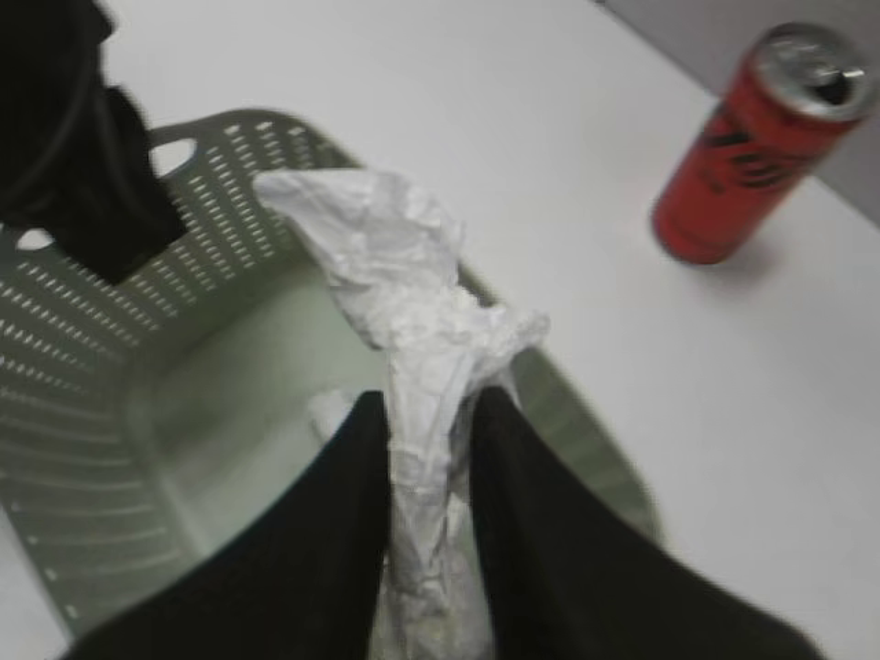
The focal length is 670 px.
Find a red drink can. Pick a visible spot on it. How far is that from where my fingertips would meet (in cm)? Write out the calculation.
Where the fingertips would meet: pixel (436, 446), depth ≈ 12.1 cm
Red drink can: pixel (750, 143), depth ≈ 31.9 cm
Ahead = object depth - fingertip depth = 31.9 - 12.1 = 19.8 cm
Right of the fingertips ≈ 14.5 cm
Down from the fingertips ≈ -10.1 cm
Total distance = sqrt(ahead^2 + right^2 + down^2) = sqrt(19.8^2 + 14.5^2 + (-10.1)^2) = 26.5 cm
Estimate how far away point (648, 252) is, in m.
0.406
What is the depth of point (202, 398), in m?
0.365
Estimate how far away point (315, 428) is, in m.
0.358
